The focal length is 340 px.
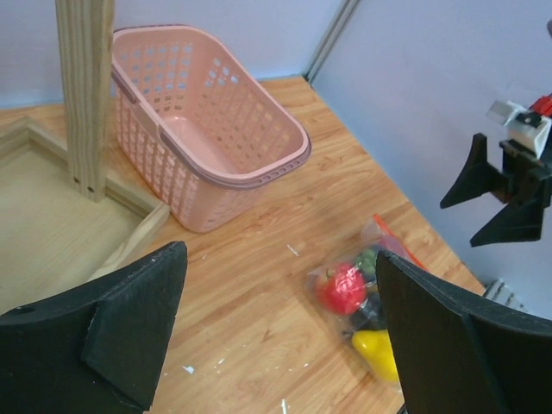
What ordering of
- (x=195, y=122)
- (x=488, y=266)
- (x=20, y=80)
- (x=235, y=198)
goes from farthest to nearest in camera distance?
(x=488, y=266), (x=195, y=122), (x=20, y=80), (x=235, y=198)

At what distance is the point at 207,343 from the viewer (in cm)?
44.8

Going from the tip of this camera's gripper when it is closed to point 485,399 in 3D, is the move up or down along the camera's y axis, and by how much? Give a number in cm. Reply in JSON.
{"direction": "down", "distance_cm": 2.1}

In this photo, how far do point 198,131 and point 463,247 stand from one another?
2.254 ft

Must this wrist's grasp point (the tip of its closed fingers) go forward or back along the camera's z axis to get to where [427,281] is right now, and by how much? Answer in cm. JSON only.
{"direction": "back", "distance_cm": 4.8}

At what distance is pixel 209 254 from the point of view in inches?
20.55

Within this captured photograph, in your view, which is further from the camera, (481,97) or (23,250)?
(481,97)

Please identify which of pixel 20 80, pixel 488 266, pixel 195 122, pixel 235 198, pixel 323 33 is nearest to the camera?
pixel 235 198

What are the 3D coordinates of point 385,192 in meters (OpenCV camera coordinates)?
(0.248, -0.041, 0.799)

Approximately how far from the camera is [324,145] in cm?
80.2

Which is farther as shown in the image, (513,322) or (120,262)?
(120,262)

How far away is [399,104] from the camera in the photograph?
0.83 meters

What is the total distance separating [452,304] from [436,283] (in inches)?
0.67

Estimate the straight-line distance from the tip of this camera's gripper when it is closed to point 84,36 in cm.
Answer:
28.6

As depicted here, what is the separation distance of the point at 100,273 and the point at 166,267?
320 millimetres

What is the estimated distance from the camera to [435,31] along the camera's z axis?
0.72 metres

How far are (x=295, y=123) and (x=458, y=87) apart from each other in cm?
44.5

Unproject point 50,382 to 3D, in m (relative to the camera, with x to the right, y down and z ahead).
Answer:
(-0.045, 0.034, 0.065)

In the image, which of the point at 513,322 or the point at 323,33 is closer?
the point at 513,322

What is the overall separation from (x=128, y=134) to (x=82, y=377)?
0.48 m

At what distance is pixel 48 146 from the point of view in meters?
0.47

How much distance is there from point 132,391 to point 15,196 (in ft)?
1.55

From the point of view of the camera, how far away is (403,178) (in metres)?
0.89

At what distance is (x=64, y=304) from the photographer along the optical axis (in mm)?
77

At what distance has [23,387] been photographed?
0.06 metres

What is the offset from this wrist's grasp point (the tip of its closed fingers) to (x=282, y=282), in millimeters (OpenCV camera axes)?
(3, 99, 399)

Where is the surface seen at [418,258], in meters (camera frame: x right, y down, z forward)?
(0.293, 0.103, 0.716)
